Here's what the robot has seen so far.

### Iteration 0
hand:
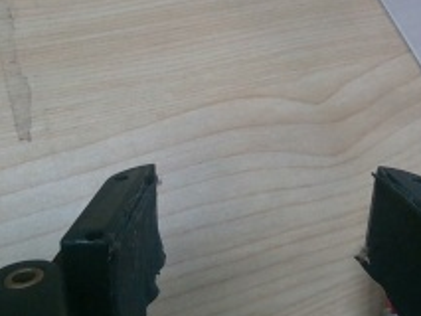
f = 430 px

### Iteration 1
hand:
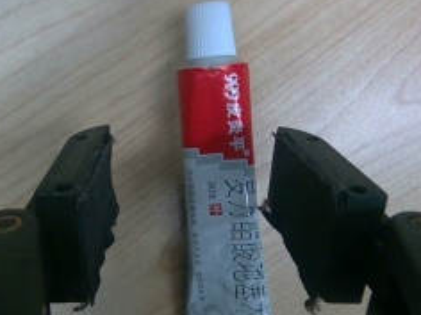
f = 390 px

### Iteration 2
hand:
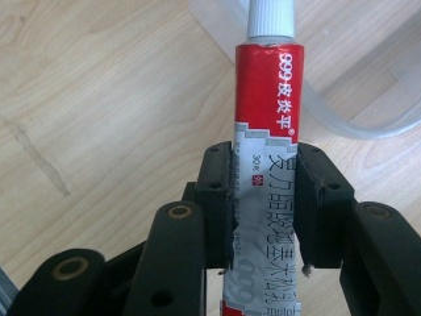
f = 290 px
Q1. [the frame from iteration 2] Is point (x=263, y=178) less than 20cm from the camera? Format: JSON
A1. {"value": true}

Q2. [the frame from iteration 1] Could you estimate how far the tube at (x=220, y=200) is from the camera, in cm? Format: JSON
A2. {"value_cm": 11.8}

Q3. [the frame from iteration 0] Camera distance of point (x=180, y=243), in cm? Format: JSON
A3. {"value_cm": 15.9}

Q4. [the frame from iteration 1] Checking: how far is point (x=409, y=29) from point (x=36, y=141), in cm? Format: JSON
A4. {"value_cm": 13.2}

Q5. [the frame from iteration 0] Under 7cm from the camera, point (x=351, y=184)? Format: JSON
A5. {"value": false}

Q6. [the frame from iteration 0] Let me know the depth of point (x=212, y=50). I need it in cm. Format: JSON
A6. {"value_cm": 19.9}

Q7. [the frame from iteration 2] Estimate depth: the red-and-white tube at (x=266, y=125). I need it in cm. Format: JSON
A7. {"value_cm": 9.1}

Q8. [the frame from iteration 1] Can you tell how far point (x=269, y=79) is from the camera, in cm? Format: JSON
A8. {"value_cm": 13.4}

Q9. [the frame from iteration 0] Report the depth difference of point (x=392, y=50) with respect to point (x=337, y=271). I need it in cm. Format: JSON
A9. {"value_cm": 4.6}

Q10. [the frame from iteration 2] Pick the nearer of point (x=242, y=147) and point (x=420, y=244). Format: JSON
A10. {"value": "point (x=420, y=244)"}

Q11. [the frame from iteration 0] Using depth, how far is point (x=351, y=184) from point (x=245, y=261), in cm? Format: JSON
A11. {"value_cm": 5.4}

